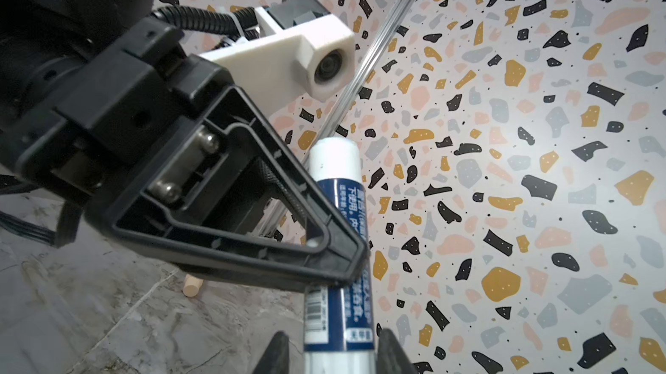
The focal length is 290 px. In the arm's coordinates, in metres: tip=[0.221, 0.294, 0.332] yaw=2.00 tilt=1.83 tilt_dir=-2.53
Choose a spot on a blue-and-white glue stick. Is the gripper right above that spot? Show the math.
Blue-and-white glue stick: at (339, 193)
Going straight down, the gripper lands at: (329, 344)
Gap right in the image ~ -0.020 m (as if seen from straight overhead; perspective puts the point's pixel right of the landing spot)
Gap up in the image ~ 0.024 m
Image right, in the arm's axes = (cos(yaw), sin(yaw)) = (cos(2.00), sin(2.00)) = (-0.416, 0.909)
Image up, in the arm's axes = (-sin(yaw), cos(yaw)) = (-0.909, -0.416)
Move = gap right * image right + gap up * image up = -0.020 * (-0.416, 0.909) + 0.024 * (-0.909, -0.416) = (-0.013, -0.028) m
New position = tip + move = (0.221, 0.294) + (-0.013, -0.028) = (0.208, 0.266) m
Length of the move = sqrt((-0.013)**2 + (-0.028)**2) = 0.031 m
Lined up (within 0.02 m)? 0.031 >= 0.02, so no
